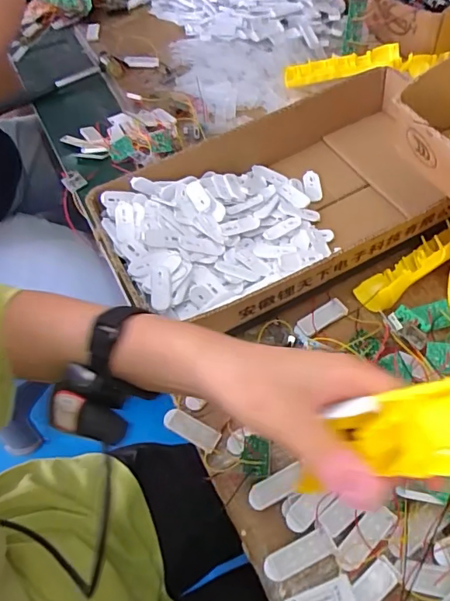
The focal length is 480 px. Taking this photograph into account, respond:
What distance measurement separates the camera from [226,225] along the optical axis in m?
0.546

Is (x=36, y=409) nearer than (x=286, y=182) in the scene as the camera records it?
No

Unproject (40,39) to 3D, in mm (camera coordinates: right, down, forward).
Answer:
(-352, -498, 925)

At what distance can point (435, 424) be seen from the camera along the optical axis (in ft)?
0.736

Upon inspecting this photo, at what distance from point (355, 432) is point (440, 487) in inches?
6.48

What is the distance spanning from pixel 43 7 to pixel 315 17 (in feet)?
1.716

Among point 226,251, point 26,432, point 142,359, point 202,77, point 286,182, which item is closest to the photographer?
point 142,359

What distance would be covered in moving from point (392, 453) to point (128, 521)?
1.332ft

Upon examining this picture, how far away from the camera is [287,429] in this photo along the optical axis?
0.800 feet

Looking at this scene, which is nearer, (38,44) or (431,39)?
(431,39)

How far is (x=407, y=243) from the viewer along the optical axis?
516 millimetres

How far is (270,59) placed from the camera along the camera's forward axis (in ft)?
2.540

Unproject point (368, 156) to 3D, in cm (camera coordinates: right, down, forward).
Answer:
(18.5, -18.5, 61.7)

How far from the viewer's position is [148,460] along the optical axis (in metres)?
0.623

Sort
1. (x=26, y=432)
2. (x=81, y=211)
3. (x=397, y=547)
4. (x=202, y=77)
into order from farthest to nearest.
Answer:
1. (x=26, y=432)
2. (x=202, y=77)
3. (x=81, y=211)
4. (x=397, y=547)

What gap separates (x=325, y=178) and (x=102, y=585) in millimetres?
518

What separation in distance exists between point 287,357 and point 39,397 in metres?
1.043

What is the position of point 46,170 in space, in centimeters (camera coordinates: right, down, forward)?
(-36.7, -26.7, 99.6)

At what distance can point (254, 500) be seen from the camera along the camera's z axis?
1.364 ft

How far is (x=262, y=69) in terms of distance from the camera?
77.1 centimetres

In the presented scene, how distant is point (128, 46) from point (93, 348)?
73.8 cm

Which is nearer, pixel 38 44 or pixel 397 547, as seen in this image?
pixel 397 547

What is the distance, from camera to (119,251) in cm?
50.9
